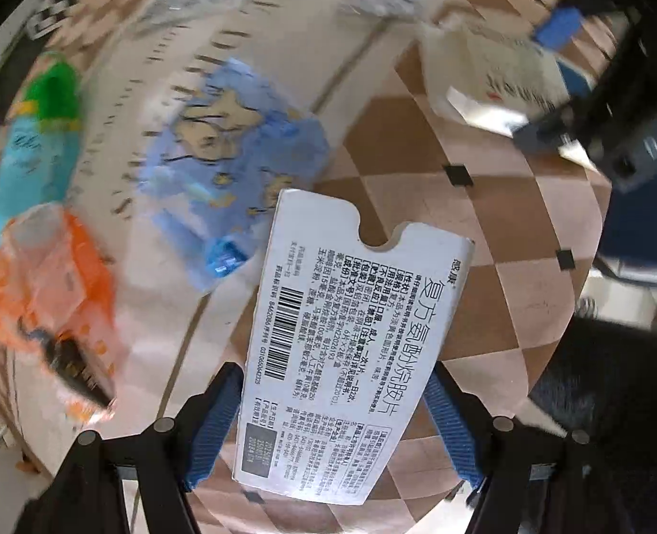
**Question:** Please tell me the depth of point (x=284, y=37) as seen from the camera.
**Answer:** I'd say 13.3 cm.

**Question:** Can you measure point (x=316, y=80) to point (x=305, y=237)?
**Answer:** Around 10.5 cm, point to point.

**Question:** the depth at point (x=276, y=444)?
**Answer:** I'd say 9.2 cm.

**Question:** Tell me how far into the scene point (x=397, y=155) sits, measured from the camera.
**Answer:** Maybe 12.9 cm.

**Question:** Work out which of point (x=466, y=220) and point (x=305, y=237) is closer to the camera.
**Answer:** It's point (x=305, y=237).

**Question:** How far away from the viewer does point (x=535, y=234) sit?
**Answer:** Depth: 12.5 cm.

